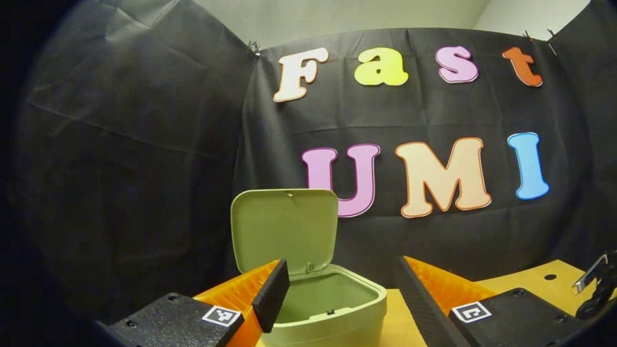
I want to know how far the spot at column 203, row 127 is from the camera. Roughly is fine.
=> 724 mm
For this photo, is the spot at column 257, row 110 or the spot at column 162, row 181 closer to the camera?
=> the spot at column 162, row 181
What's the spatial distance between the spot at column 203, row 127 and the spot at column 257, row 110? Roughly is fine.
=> 315 mm
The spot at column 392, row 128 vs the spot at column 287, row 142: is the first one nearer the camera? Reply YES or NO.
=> YES
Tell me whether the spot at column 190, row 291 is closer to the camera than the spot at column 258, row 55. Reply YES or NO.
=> YES
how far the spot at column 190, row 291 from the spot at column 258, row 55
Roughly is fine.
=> 1284 mm
